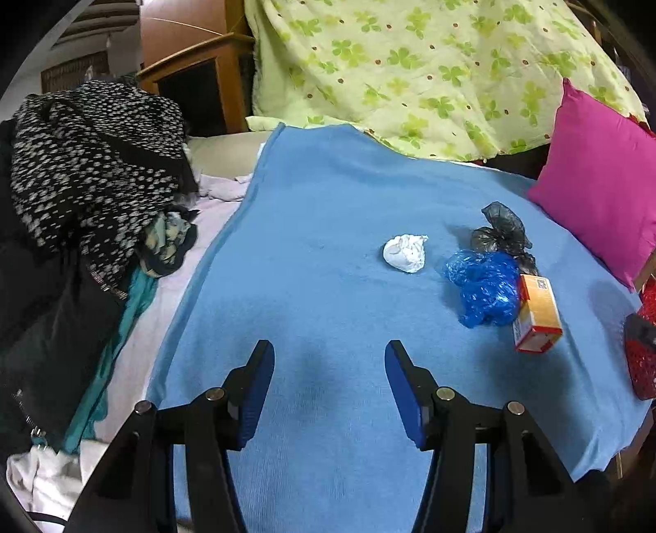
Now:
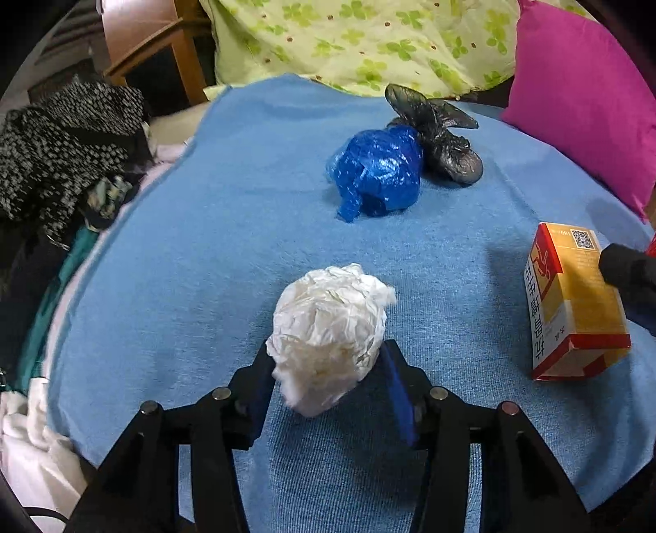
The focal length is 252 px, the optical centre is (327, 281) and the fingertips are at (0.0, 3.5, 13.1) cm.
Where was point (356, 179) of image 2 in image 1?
[487, 306]
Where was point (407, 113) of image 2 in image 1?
[502, 229]
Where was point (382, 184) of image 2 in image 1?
[504, 314]
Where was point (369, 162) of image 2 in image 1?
[499, 298]
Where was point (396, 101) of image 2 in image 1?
[496, 217]
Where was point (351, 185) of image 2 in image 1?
[481, 307]
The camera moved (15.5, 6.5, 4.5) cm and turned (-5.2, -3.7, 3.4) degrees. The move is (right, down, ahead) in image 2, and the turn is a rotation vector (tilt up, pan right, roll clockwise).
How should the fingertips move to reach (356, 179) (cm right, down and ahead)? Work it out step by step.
In image 1: (487, 306)
Lens distortion: too large to triangulate
Depth by eye ≈ 16.8 cm
Right of the camera ≈ 2.0 cm
Down from the camera ≈ -7.2 cm
Offset = (right, down, depth) - fingertips = (2.0, -7.2, 16.8) - (0.0, 3.5, 13.1) = (2.0, -10.7, 3.7) cm
Is that point where the fingertips would close? no
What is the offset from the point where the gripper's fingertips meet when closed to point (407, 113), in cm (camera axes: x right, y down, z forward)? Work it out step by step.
In image 1: (502, 229)
Lens distortion: too large to triangulate
Depth by eye ≈ 20.0 cm
Right of the camera ≈ 8.0 cm
Down from the camera ≈ -16.6 cm
Offset = (right, down, depth) - fingertips = (8.0, -16.6, 20.0) - (0.0, 3.5, 13.1) = (8.0, -20.1, 6.9) cm
Is that point where the fingertips would close? no
